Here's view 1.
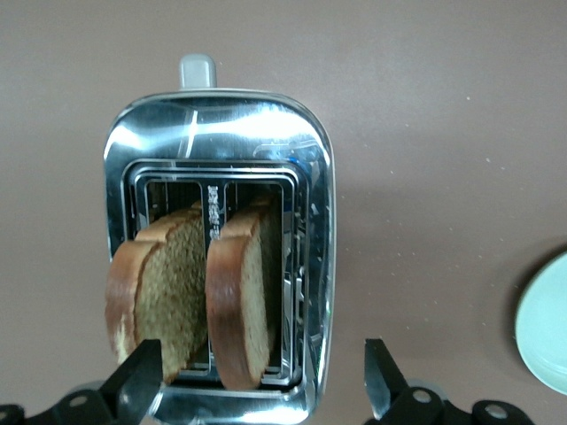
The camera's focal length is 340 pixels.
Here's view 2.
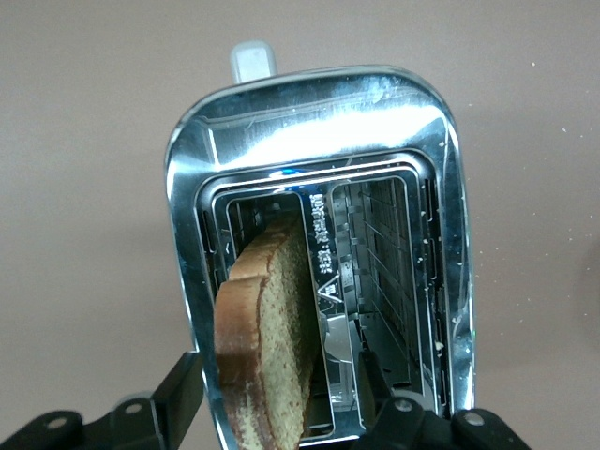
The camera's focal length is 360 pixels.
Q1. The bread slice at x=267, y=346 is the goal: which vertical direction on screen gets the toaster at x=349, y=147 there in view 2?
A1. down

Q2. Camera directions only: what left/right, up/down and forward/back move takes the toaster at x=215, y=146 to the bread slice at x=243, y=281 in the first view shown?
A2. right 0.019m; down 0.078m; back 0.019m

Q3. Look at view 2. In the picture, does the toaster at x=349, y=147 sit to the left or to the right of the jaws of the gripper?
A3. right

